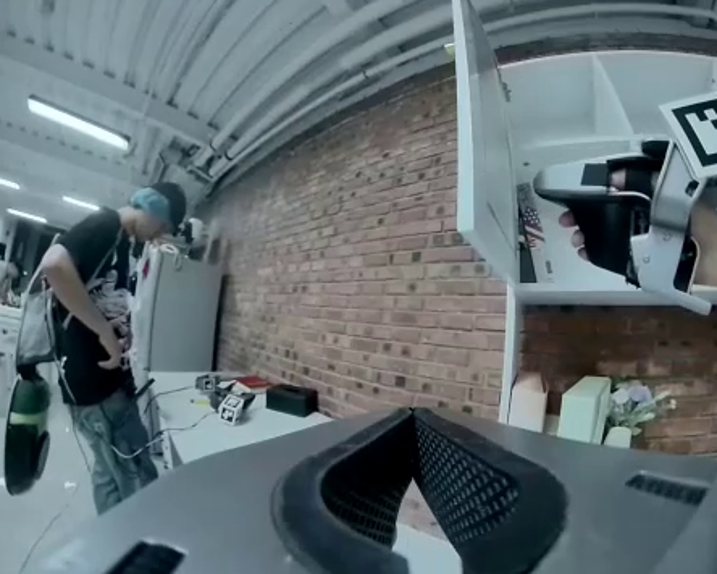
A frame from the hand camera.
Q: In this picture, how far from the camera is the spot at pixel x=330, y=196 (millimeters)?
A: Approx. 1298 millimeters
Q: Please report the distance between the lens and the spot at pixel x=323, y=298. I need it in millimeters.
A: Approx. 1187 millimeters
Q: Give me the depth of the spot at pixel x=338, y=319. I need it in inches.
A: Approx. 43.4 inches
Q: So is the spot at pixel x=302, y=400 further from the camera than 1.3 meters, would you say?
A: No
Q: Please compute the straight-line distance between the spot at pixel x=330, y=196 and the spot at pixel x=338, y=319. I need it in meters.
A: Approx. 0.664 meters
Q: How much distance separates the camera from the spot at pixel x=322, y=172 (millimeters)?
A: Approx. 1401 millimeters
